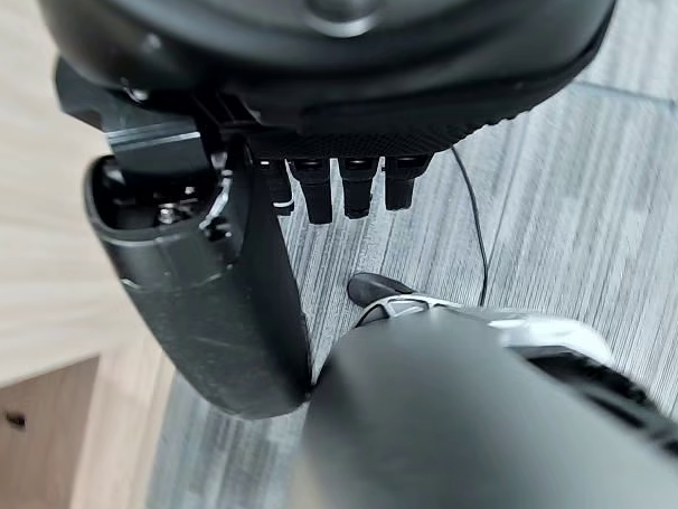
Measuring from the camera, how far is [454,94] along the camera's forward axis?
0.053m

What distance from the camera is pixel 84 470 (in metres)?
0.499

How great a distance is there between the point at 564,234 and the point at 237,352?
0.646 m

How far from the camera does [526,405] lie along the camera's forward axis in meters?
0.092

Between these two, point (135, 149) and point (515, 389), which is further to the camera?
point (515, 389)

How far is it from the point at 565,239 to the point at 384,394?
61.1cm

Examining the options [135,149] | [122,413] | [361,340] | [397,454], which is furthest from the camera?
[122,413]

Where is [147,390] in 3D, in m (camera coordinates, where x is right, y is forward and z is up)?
(-0.317, 0.544, -0.226)

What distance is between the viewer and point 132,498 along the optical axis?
21.69 inches

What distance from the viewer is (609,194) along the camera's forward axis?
58.0 cm

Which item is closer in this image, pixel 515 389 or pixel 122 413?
pixel 515 389

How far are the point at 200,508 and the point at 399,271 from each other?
54.5 cm

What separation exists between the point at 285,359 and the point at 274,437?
594mm

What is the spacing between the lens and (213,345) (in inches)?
2.74

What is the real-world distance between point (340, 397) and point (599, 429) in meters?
0.064

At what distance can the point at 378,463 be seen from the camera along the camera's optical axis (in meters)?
0.075

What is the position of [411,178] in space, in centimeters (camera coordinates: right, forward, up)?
(2.8, 13.3, 2.9)

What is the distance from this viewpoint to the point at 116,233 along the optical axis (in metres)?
0.053

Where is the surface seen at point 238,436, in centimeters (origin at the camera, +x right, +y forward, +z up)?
(-17.7, 58.2, -32.3)

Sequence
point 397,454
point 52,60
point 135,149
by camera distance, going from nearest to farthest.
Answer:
1. point 135,149
2. point 397,454
3. point 52,60

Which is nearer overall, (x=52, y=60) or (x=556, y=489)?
(x=556, y=489)

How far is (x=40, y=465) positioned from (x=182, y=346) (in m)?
0.682

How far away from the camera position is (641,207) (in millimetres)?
578
